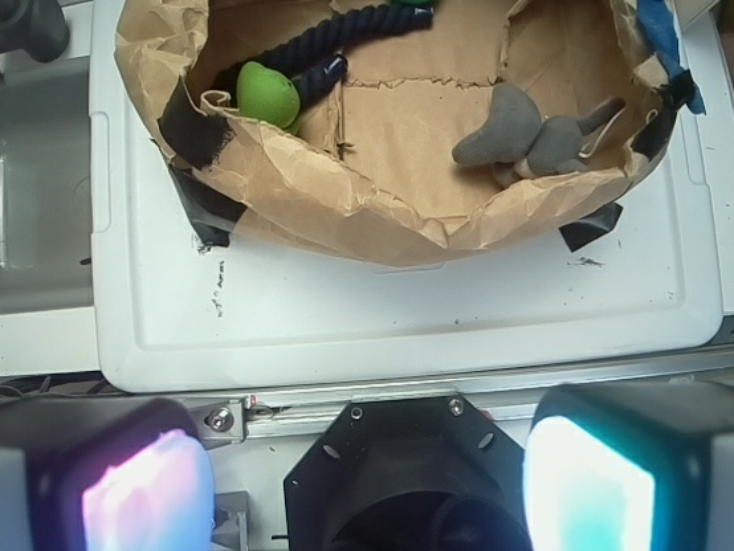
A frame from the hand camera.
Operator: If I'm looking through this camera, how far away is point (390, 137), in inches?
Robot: I'd say 11.2 in.
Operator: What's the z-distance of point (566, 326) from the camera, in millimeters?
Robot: The camera is 289 mm from point (566, 326).
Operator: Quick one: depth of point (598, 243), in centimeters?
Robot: It's roughly 29.5 cm from the lens.
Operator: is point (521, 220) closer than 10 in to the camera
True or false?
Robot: True
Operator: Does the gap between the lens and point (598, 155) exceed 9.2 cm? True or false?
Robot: True
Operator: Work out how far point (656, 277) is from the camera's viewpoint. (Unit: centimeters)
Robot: I'd say 29.4 cm.
